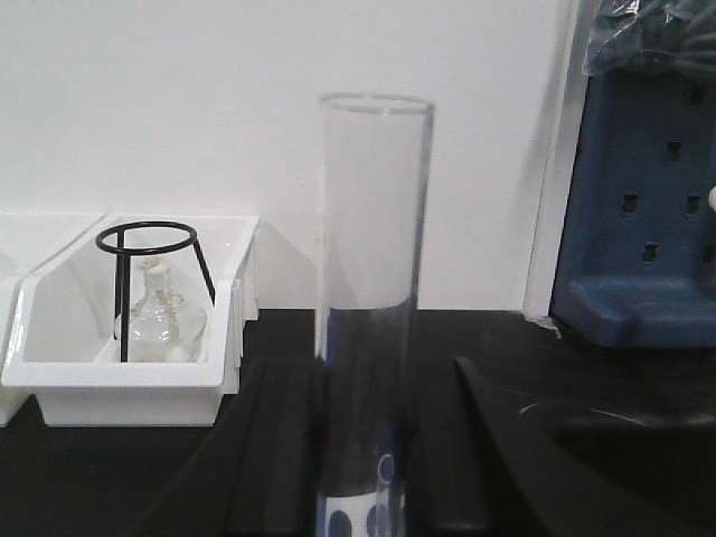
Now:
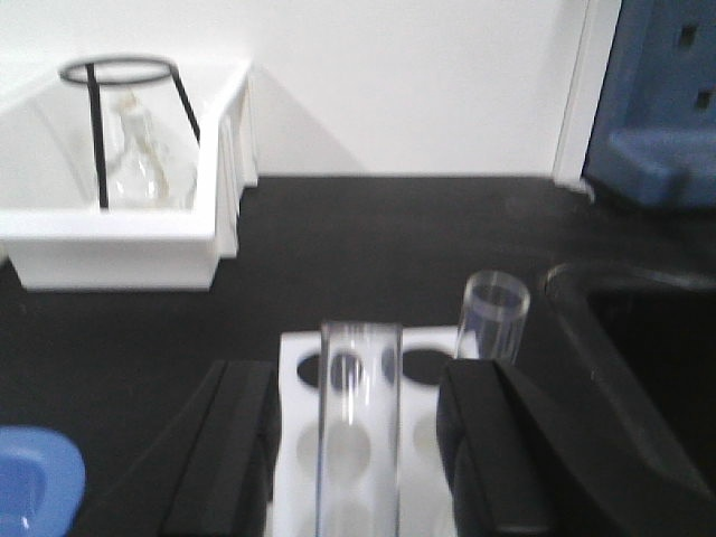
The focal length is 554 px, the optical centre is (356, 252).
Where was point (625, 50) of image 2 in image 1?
[577, 211]
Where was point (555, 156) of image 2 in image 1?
[524, 295]
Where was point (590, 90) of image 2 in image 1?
[550, 241]
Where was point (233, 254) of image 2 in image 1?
[235, 391]
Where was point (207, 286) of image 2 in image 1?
[211, 423]
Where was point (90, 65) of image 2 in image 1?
[120, 231]
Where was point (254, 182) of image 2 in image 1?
[255, 318]
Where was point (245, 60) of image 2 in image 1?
[252, 215]
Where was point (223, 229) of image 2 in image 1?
[227, 372]
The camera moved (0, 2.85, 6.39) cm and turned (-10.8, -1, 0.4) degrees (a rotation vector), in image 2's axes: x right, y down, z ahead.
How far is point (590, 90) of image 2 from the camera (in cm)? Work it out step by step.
Same point in image 1: (550, 241)
Lens distortion: small
Corrected for the turn = (550, 241) rotated by (10.8, 1, -0.4) degrees = (565, 133)
Disparity in y = 133 - 90 = 43 px
Pixels from centre = 133 - 252 = -119 px
Depth = (focal length × move down - pixels from centre × move ahead) / disparity = (554 × 2.85 - (-119) × 6.39) / 43 = (1578.9 - (-760.41)) / 43 = 2339.31 / 43 = 54.4 cm
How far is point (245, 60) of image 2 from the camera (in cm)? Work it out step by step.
Same point in image 1: (252, 215)
Lens distortion: small
Corrected for the turn = (252, 215) rotated by (10.8, 1, -0.4) degrees = (258, 108)
Disparity in y = 108 - 60 = 48 px
Pixels from centre = 108 - 252 = -144 px
Depth = (focal length × move down - pixels from centre × move ahead) / disparity = (554 × 2.85 - (-144) × 6.39) / 48 = (1578.9 - (-920.16)) / 48 = 2499.06 / 48 = 52.1 cm
